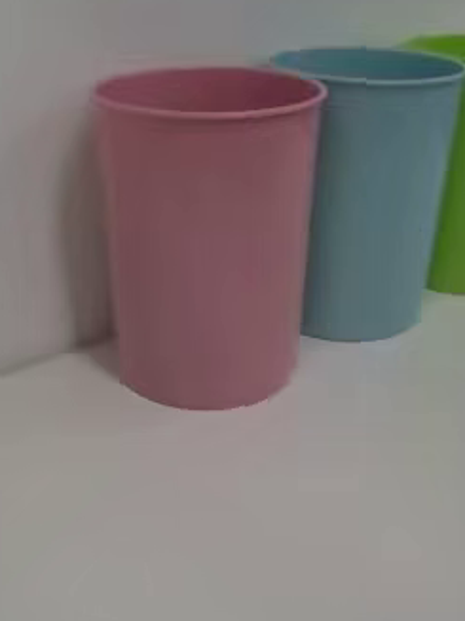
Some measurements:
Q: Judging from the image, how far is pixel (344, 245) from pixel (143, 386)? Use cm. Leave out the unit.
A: 20.1
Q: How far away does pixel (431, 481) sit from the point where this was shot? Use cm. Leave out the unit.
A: 50.1
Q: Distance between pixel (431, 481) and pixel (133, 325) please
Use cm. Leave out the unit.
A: 24.1
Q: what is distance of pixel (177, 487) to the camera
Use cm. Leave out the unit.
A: 49.3
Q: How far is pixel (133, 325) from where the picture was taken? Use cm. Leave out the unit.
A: 55.9
